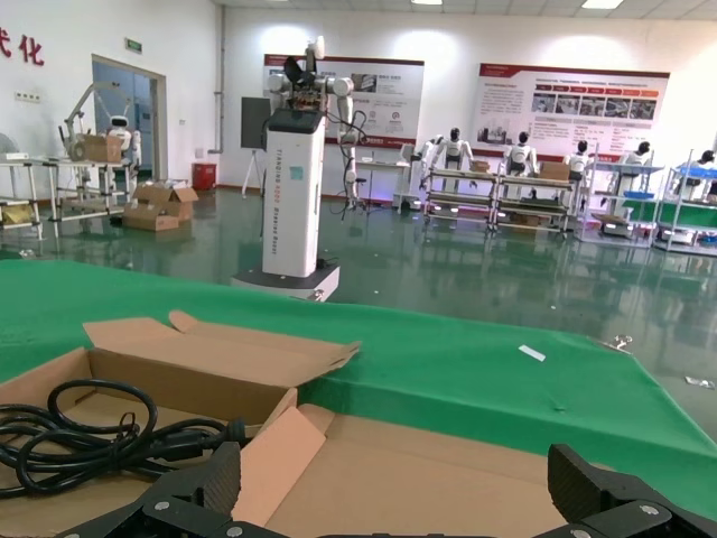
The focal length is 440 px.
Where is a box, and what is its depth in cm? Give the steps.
Position in the image: (551, 170)
Edges: (541, 169), (570, 172)
Size in pixels = sqrt((570 - 541)**2 + (172 - 169)**2) = 29 px
Physical size ~ 36.1 cm
Depth = focal length * physical size / size in pixels = 440 * 36.1 / 29 = 547.7 cm
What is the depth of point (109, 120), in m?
5.330
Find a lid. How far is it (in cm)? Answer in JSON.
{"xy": [227, 352], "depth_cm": 57.3}
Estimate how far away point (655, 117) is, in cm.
574.1
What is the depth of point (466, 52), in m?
5.992
